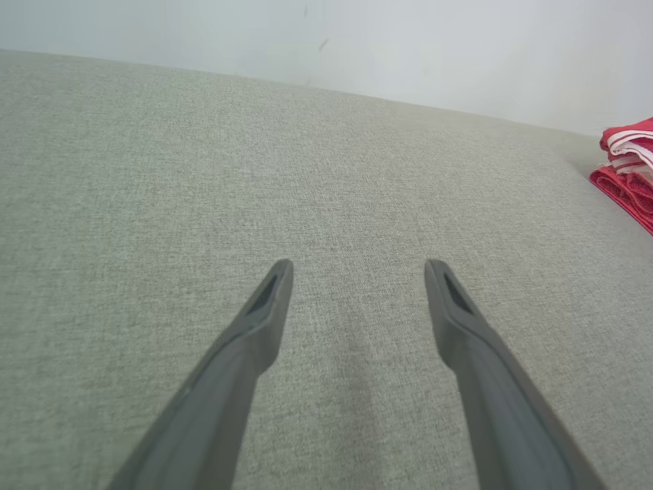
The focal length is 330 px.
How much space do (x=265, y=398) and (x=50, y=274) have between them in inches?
3.81

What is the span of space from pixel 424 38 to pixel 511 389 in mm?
582

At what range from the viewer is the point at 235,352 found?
0.074 m

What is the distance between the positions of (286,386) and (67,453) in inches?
2.67

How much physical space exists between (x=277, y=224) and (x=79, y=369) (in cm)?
9.7

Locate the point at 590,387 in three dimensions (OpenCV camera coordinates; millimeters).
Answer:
(133, 73, 155)

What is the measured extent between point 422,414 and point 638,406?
0.128 m

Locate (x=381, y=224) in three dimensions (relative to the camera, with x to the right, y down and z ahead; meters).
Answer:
(0.031, -0.012, 0.190)

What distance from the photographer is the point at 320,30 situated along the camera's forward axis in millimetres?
467

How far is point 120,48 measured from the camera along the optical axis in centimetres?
43.0

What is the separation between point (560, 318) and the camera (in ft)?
0.579

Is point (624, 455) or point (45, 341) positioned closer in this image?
point (45, 341)

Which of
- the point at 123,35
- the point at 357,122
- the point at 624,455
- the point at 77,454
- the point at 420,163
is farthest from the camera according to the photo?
the point at 123,35

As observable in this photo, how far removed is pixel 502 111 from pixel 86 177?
708 millimetres

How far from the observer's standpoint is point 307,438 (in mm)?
117

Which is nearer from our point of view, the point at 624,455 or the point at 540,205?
the point at 624,455

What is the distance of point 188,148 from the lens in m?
0.202

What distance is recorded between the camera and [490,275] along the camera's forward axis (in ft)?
0.605

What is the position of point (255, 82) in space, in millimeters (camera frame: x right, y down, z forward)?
(-66, -151, 306)

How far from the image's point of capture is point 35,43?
0.406m

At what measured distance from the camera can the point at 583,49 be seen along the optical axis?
0.572 metres

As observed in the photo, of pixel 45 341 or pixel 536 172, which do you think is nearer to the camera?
pixel 45 341

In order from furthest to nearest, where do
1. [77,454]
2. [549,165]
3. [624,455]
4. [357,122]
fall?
[549,165] > [357,122] > [624,455] > [77,454]
